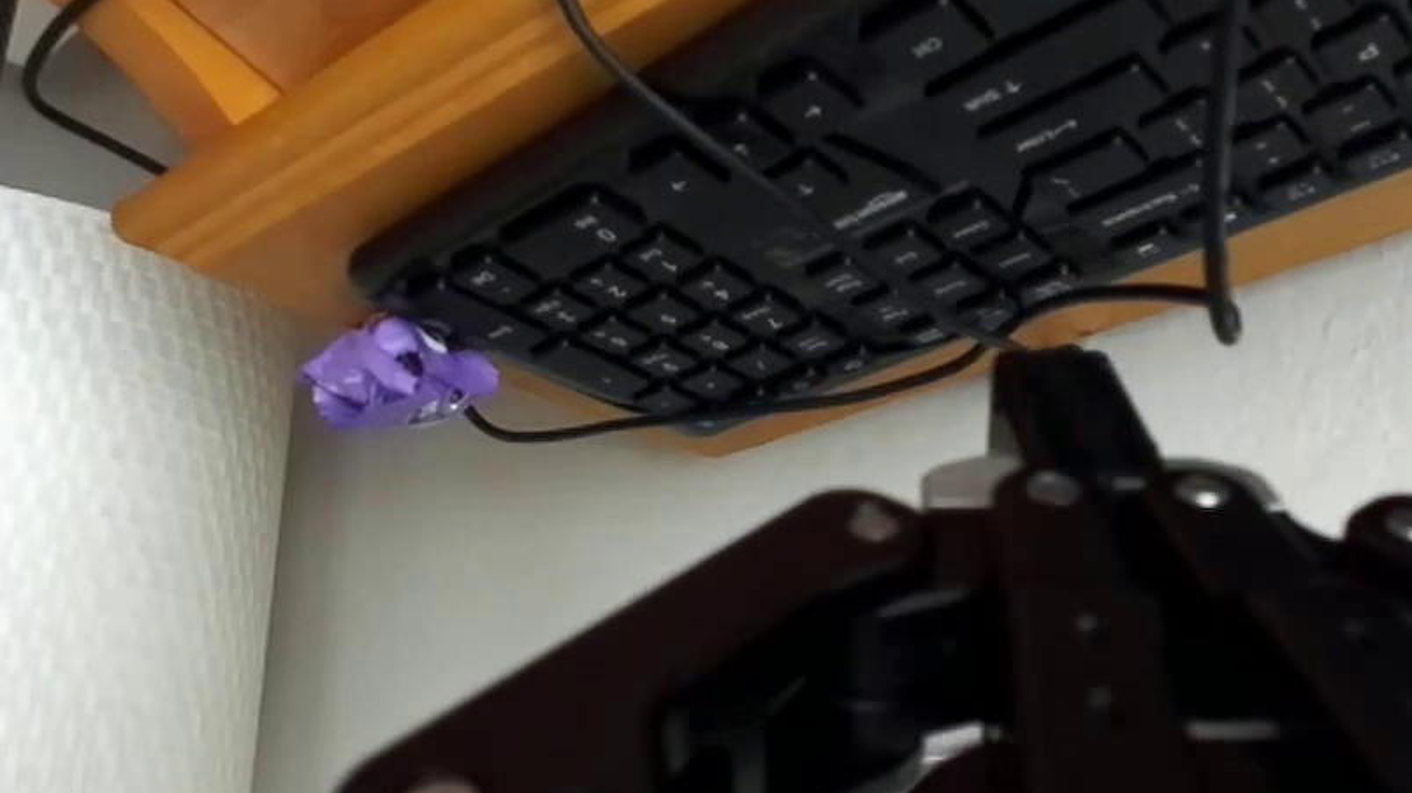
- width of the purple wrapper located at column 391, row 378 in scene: 1.2 in
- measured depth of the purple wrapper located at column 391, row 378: 13.2 in
